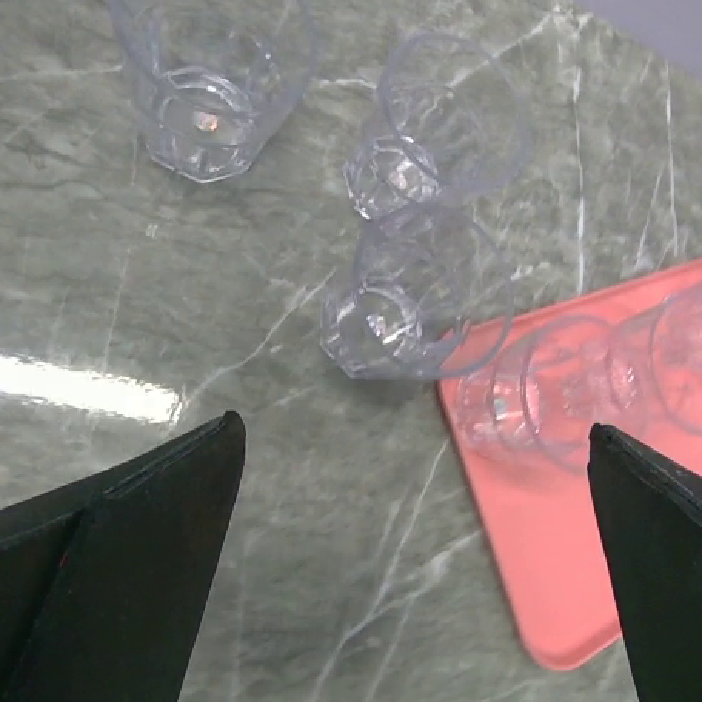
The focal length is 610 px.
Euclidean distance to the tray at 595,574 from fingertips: 0.304 metres
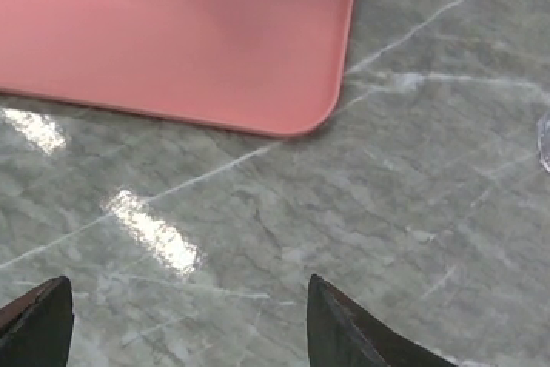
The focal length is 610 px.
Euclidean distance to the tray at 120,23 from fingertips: 0.306 metres
